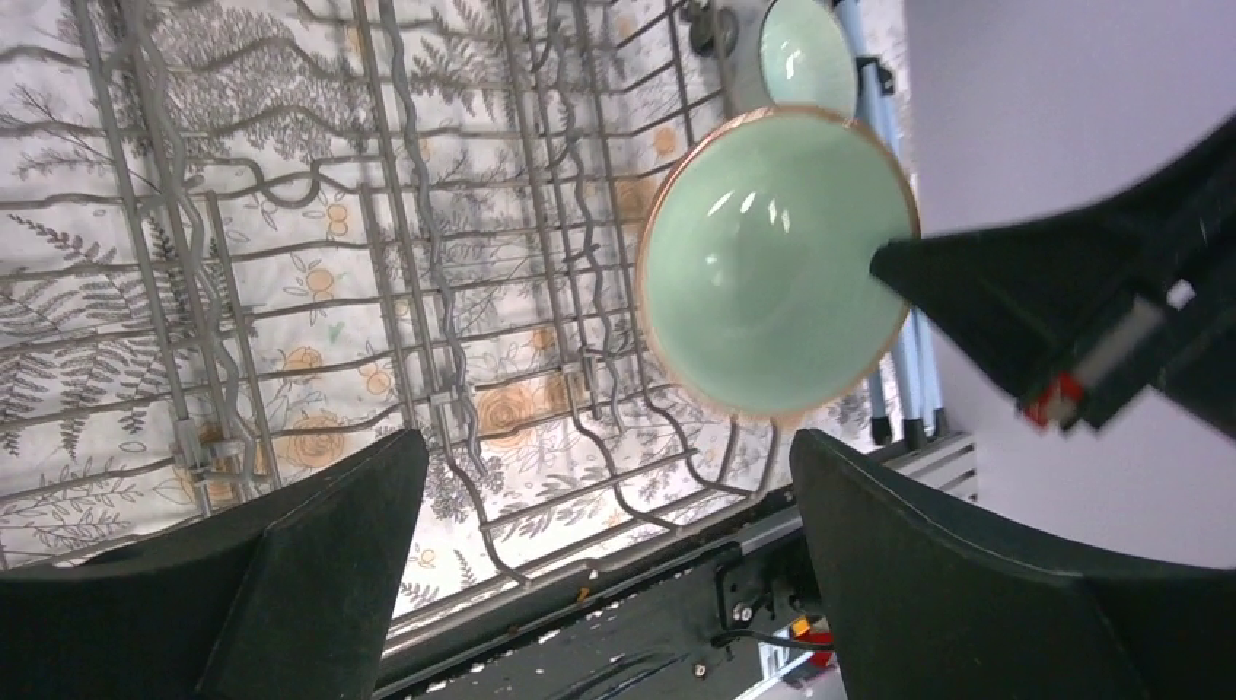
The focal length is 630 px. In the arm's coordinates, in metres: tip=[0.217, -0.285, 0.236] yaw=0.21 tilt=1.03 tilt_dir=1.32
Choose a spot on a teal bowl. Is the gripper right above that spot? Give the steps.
Teal bowl: pixel (783, 203)
Going straight down, the gripper lands at: (362, 392)
Gap right in the picture ≈ 0.111 m
Gap up in the picture ≈ 0.080 m
Picture right, in the arm's axes = (cos(yaw), sin(yaw)) = (cos(0.21), sin(0.21)) = (0.978, 0.208)
Picture up, in the arm's axes = (-sin(yaw), cos(yaw)) = (-0.208, 0.978)
Move = gap right × picture right + gap up × picture up = 0.111 × (0.978, 0.208) + 0.080 × (-0.208, 0.978) = (0.092, 0.101) m
New position = tip + move = (0.217, -0.285) + (0.092, 0.101) = (0.309, -0.184) m
Distance to move = √(0.092² + 0.101²) = 0.137 m
Lined up (within 0.02 m)? 0.137 ≥ 0.02, so no
